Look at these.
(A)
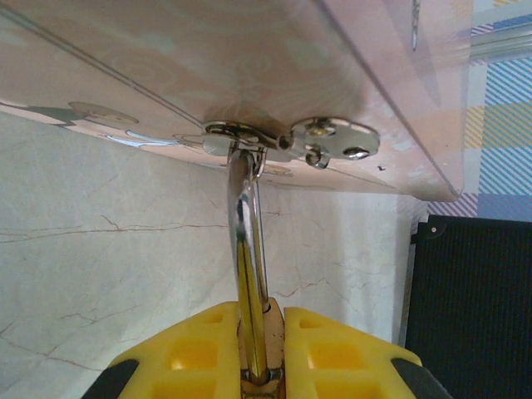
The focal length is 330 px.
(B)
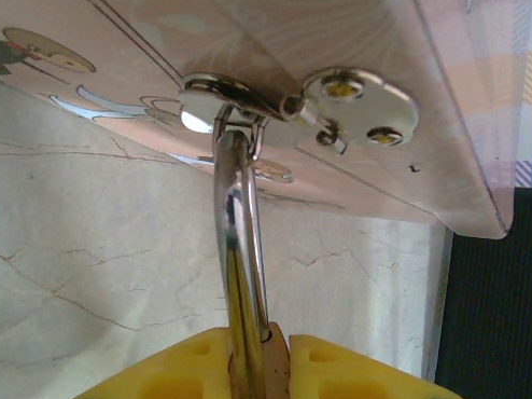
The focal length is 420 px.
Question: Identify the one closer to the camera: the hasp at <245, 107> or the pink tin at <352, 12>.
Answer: Looks like the pink tin.

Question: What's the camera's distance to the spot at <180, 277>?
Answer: 13.7 cm or so.

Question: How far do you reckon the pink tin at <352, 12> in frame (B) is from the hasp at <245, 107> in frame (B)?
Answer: I get 2.5 cm.

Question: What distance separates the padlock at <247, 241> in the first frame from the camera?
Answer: It's about 6.5 cm away.

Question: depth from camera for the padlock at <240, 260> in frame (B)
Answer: That's 6.7 cm.

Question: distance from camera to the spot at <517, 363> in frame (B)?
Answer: The spot at <517, 363> in frame (B) sits about 42.8 cm away.

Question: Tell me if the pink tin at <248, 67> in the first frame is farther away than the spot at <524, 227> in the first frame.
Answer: no

